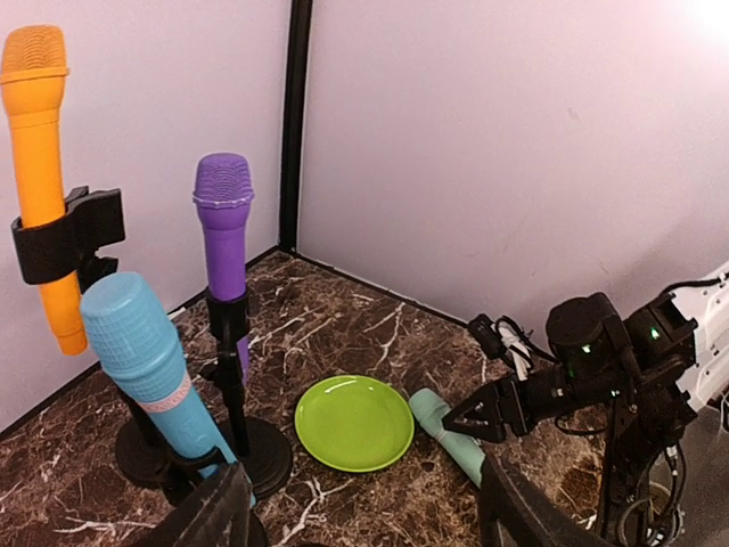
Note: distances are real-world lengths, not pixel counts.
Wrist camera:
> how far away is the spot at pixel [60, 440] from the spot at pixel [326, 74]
Roughly 74.2 centimetres.
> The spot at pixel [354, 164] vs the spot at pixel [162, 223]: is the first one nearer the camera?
No.
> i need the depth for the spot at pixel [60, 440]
Roughly 37.8 centimetres.
